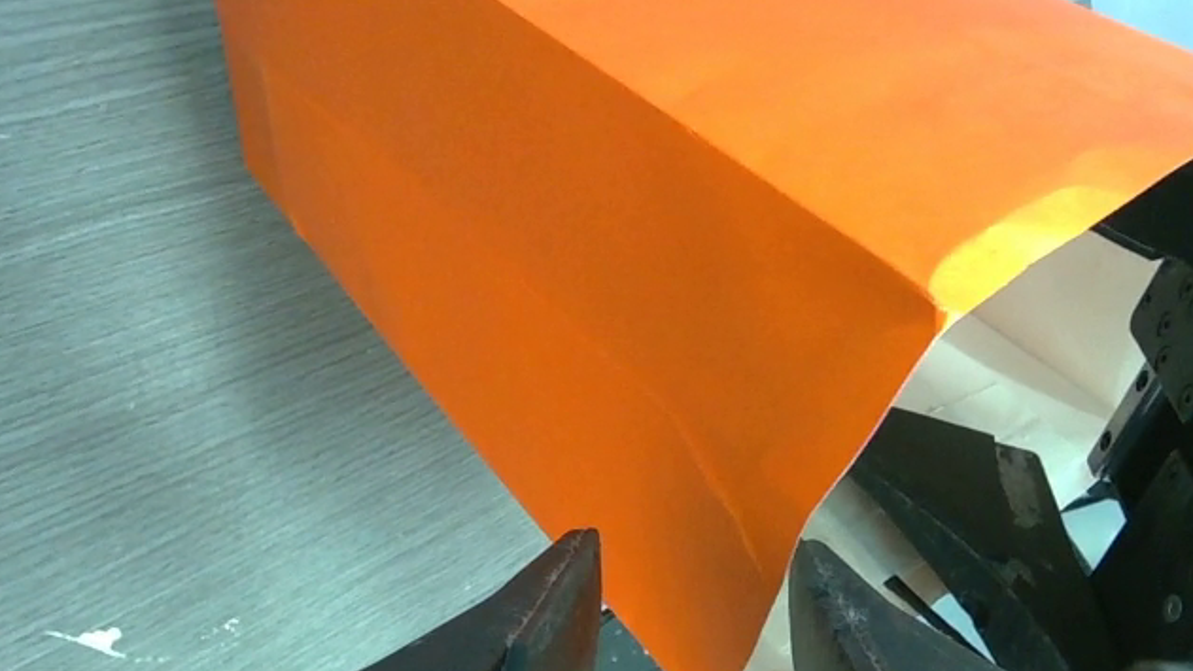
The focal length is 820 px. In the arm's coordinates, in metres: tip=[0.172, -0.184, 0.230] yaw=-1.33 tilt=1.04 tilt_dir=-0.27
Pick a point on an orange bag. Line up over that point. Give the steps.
Orange bag: at (657, 205)
Going straight down, the gripper lands at: (691, 545)
Offset right in the image ~ -0.016 m
Offset up in the image ~ 0.057 m
Image right, in the arm's axes = (cos(yaw), sin(yaw)) = (cos(-1.33), sin(-1.33)) = (0.238, -0.971)
Image up, in the arm's axes = (-sin(yaw), cos(yaw)) = (0.971, 0.238)
Move = offset right * image right + offset up * image up = -0.016 * (0.238, -0.971) + 0.057 * (0.971, 0.238) = (0.052, 0.029) m
Goal = tip + move = (0.172, -0.184) + (0.052, 0.029) = (0.224, -0.155) m
Length of the move = sqrt(0.052**2 + 0.029**2) = 0.060 m
Already lined up (within 0.02 m)? 0.060 >= 0.02, so no
